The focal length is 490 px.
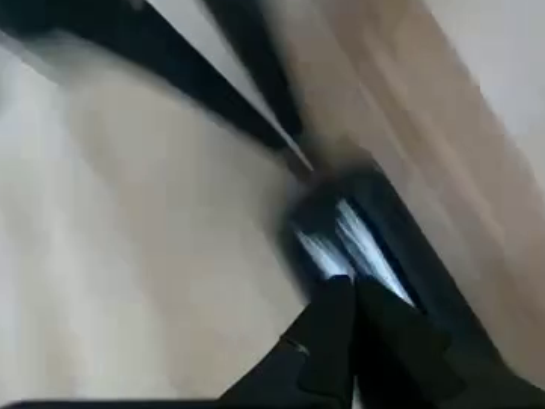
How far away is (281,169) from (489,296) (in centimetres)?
8.4

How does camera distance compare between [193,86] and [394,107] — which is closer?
[193,86]

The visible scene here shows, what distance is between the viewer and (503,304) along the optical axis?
0.460 feet

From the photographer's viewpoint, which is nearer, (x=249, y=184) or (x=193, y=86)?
(x=193, y=86)

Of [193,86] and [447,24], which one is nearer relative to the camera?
[193,86]

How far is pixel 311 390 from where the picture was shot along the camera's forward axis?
0.058 meters

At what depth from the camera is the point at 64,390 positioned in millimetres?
206

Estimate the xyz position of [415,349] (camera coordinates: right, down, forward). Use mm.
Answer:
(21, 21, 68)

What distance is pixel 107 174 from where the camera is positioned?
22.0 cm

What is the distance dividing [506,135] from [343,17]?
0.076m

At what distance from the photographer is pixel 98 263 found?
21.2cm

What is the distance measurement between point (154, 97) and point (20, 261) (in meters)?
0.098

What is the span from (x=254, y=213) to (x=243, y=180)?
14 millimetres

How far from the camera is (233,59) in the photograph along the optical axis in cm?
19.9

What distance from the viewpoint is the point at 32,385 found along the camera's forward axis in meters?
0.214

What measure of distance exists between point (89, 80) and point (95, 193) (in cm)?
5.7

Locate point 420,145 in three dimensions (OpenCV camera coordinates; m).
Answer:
(0.050, -0.020, 0.161)

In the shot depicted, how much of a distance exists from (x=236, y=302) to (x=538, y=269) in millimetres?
101

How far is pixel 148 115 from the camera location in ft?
0.712

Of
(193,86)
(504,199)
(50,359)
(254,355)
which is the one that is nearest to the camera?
(193,86)

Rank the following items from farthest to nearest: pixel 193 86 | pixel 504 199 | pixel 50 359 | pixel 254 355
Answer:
pixel 50 359, pixel 254 355, pixel 504 199, pixel 193 86

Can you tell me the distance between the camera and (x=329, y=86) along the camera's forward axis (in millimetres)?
181

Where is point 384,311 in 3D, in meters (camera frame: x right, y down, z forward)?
(0.019, 0.018, 0.083)
